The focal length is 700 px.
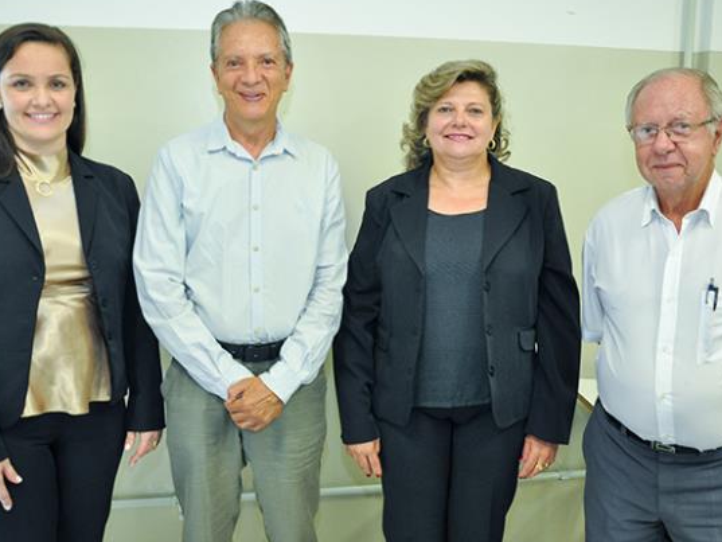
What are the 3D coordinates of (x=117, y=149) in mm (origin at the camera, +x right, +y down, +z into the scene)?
(-811, -403, 2333)

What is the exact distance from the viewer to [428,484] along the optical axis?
1808mm

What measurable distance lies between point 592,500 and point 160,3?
196cm

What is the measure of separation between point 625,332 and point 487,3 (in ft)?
4.47

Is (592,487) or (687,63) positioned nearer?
(592,487)

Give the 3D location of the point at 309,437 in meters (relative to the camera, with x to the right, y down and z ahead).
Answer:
(-0.14, 0.45, 1.89)

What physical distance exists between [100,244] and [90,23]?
0.98 meters

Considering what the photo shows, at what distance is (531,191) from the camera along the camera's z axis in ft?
5.88

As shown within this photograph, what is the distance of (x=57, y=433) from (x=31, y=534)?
223mm

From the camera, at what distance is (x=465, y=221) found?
176 cm

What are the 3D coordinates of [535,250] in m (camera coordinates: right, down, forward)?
(0.44, -0.05, 1.77)

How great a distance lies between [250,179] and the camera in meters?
1.81

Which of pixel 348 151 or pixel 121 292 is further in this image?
pixel 348 151

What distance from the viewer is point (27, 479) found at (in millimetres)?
1561

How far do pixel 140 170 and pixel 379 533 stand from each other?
1.61 meters

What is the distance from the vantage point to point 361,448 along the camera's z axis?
186 centimetres

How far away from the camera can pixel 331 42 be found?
2383 mm

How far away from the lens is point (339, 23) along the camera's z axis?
7.80 feet

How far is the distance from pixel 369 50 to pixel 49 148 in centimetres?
118

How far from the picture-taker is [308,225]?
184 centimetres

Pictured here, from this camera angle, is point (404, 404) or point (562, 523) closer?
point (404, 404)

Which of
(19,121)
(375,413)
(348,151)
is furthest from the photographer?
(348,151)

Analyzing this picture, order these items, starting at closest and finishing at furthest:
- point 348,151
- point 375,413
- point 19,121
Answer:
point 19,121, point 375,413, point 348,151
